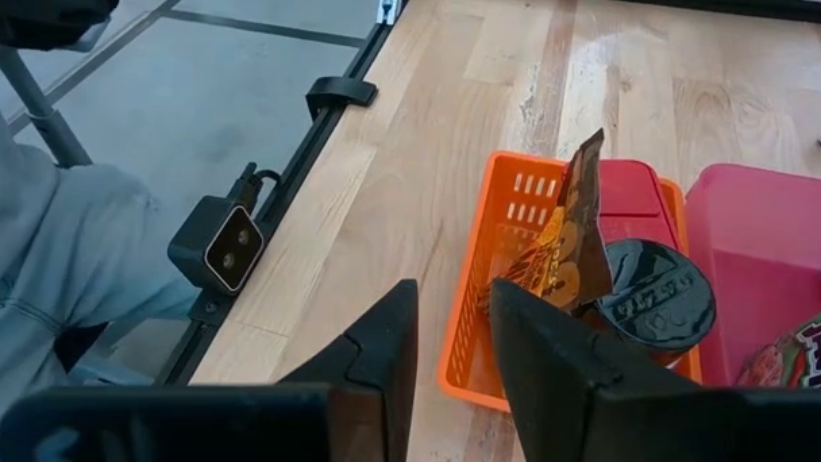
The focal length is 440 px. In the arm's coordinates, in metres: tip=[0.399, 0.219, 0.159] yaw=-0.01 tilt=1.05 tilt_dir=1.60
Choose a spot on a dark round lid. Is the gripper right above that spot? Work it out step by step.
Dark round lid: at (651, 300)
Going straight down, the gripper lands at: (450, 444)
Offset right in the picture ≈ 0.071 m
Offset up in the picture ≈ 0.021 m
Picture right, in the arm's axes = (cos(yaw), sin(yaw)) = (cos(-0.01), sin(-0.01)) = (1.000, -0.010)
Picture up, in the arm's axes = (-sin(yaw), cos(yaw)) = (0.010, 1.000)
Move = offset right × picture right + offset up × picture up = 0.071 × (1.000, -0.010) + 0.021 × (0.010, 1.000) = (0.071, 0.020) m
Target = tip + move = (0.399, 0.219) + (0.071, 0.020) = (0.470, 0.239) m
Distance to move = √(0.071² + 0.020²) = 0.074 m
Lined up (within 0.02 m)? 0.074 ≥ 0.02, so no
